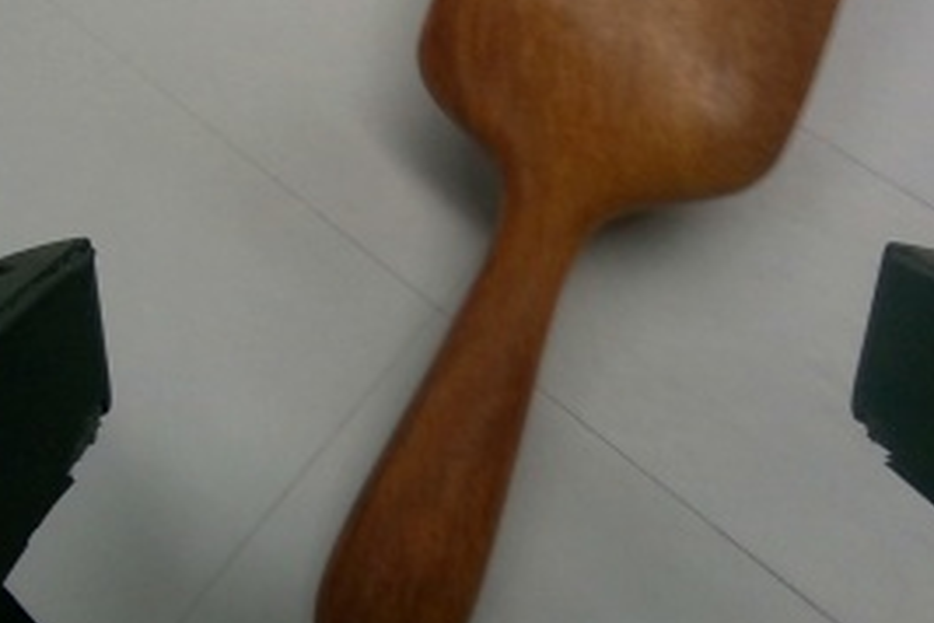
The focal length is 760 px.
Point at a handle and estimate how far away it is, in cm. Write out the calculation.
Location: (400, 582)
Endpoints: (404, 414), (517, 452)
Size in the image = sqrt((517 - 404)^2 + (452 - 414)^2) = 119 px
Actual size ≈ 2.3 cm
Distance = focal length * actual size / size in the image = 760 * 2.3 / 119 = 14.7 cm
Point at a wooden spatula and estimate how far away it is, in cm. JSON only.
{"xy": [627, 26], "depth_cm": 15.6}
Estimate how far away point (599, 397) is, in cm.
17.3
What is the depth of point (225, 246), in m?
0.19
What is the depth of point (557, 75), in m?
0.16
